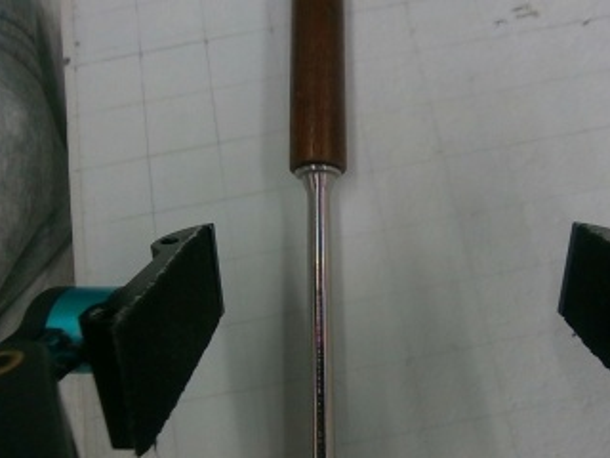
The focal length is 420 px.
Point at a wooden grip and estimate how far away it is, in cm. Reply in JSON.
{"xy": [317, 39], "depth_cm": 13.0}
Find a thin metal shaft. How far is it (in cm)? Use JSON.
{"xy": [317, 176], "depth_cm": 12.2}
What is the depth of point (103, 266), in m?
0.131
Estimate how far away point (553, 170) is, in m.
0.130
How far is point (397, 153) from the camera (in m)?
0.135
